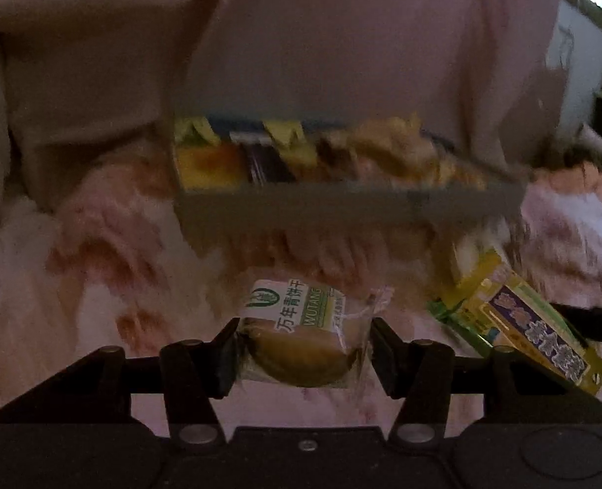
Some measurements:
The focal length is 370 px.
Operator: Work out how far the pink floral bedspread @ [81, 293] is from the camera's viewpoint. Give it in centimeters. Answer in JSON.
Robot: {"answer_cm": 23.6}
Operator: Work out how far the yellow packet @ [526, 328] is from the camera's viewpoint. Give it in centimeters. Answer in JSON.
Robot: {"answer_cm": 16.9}
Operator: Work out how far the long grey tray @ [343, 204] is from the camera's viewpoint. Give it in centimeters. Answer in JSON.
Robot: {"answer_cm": 26.5}
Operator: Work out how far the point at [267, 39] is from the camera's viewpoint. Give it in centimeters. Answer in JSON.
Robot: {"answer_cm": 48.6}
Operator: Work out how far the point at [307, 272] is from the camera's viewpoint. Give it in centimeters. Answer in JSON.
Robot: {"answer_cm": 31.3}
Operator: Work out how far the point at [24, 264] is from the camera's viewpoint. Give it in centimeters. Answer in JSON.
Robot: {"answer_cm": 25.3}
